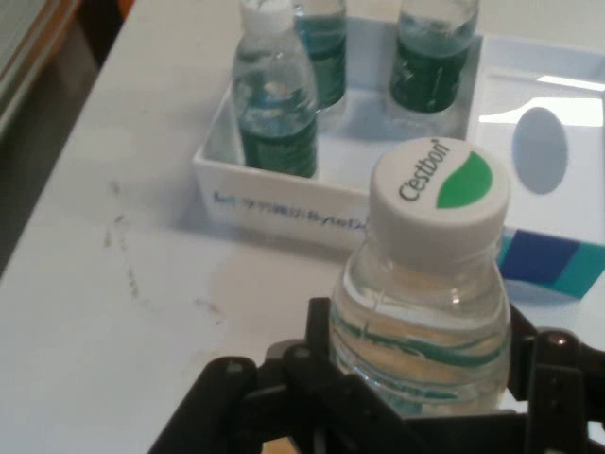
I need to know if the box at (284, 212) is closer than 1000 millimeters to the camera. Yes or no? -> yes
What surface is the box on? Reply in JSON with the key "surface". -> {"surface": "white tabletop"}
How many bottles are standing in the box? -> There are three bottles standing in the box.
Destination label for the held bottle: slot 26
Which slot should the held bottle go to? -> Slot 26.
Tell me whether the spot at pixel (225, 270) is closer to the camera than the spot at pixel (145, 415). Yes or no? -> no
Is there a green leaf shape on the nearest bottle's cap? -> Yes, the nearest bottle's cap has a green leaf shape on it.
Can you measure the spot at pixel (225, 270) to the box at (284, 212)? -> About 69 millimeters apart.
